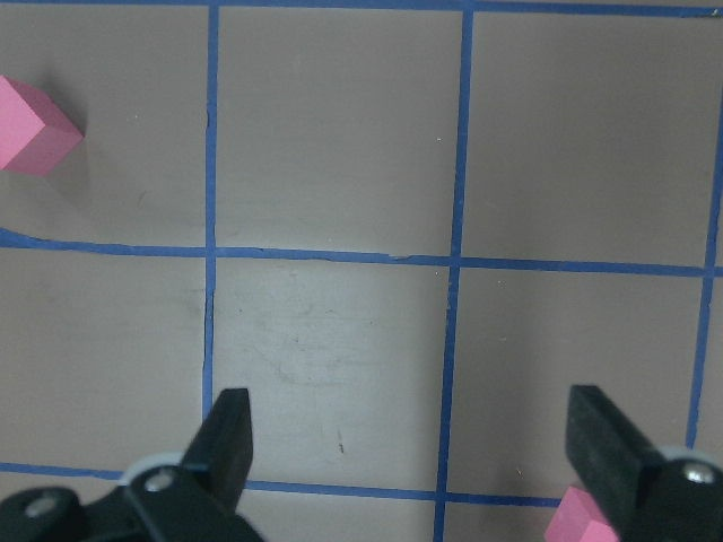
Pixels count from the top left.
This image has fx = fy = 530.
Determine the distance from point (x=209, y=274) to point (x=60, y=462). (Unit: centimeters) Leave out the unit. 25.5
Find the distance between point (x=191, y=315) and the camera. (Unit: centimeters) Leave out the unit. 52.5
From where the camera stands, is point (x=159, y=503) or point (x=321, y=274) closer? point (x=159, y=503)
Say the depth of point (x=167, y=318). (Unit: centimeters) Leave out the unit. 52.6
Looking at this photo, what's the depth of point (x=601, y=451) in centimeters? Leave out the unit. 12.2
